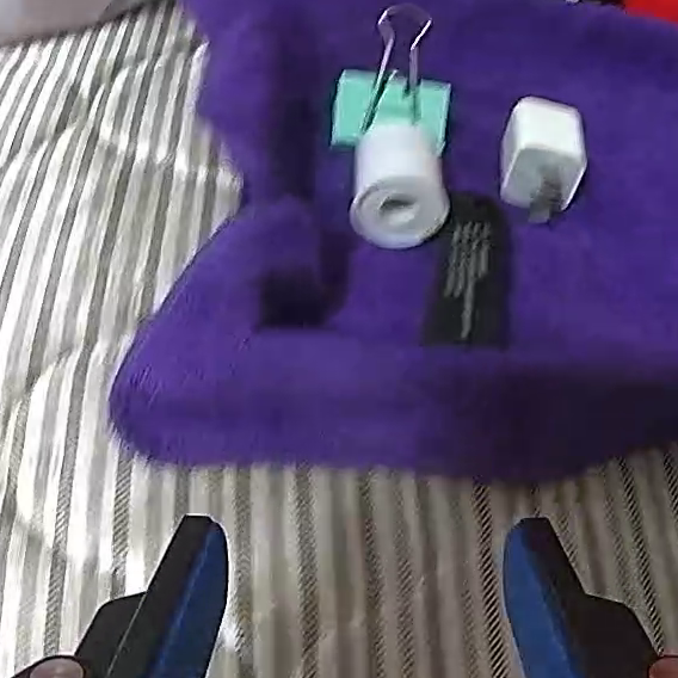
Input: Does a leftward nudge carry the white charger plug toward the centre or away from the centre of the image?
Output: toward the centre
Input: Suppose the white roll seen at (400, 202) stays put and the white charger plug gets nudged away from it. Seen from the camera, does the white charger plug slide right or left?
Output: right
